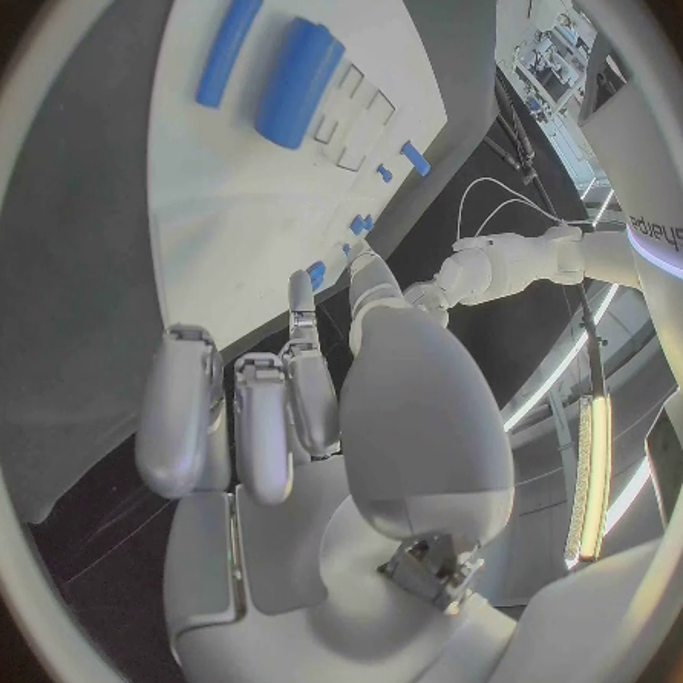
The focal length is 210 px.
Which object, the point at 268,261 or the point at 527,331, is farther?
the point at 527,331

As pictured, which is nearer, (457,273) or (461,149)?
(457,273)

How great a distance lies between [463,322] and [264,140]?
3.428 feet

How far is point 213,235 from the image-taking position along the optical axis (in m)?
0.142

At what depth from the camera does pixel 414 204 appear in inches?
19.97

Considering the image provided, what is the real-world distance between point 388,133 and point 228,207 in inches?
7.47

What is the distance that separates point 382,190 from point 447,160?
0.281m

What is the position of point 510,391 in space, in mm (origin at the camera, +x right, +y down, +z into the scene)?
(925, 224, 894)

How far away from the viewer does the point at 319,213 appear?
0.780 feet

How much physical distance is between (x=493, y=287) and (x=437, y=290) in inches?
5.12

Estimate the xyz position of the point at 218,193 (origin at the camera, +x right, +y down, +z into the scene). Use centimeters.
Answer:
(-8.9, -8.5, 11.9)

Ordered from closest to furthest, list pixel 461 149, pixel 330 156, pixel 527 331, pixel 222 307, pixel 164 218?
pixel 164 218, pixel 330 156, pixel 222 307, pixel 461 149, pixel 527 331

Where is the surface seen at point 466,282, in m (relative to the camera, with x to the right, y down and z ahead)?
(0.234, -0.087, 0.338)

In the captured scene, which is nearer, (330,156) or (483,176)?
(330,156)

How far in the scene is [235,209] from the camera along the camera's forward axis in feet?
0.463

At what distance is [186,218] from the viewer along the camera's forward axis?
0.364 ft

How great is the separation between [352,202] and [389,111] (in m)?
0.132

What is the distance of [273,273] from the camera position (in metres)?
0.267

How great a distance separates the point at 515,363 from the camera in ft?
2.782

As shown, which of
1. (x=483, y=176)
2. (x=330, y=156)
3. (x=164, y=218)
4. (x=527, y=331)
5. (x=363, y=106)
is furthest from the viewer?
(x=527, y=331)

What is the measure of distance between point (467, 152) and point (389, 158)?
0.475m

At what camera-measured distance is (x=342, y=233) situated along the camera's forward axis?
326 mm

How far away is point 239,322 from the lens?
11.50 inches
